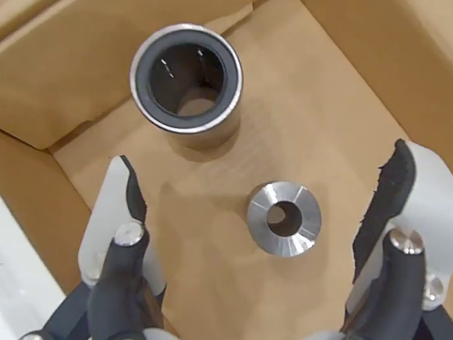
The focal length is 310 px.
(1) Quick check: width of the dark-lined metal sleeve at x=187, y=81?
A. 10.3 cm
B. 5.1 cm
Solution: B
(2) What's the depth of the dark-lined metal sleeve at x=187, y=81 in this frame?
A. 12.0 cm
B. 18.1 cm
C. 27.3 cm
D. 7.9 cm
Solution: B
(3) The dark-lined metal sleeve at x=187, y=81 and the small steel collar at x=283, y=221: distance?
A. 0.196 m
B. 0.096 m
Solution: B
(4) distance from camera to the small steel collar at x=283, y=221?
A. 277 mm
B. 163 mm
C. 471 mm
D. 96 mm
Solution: B
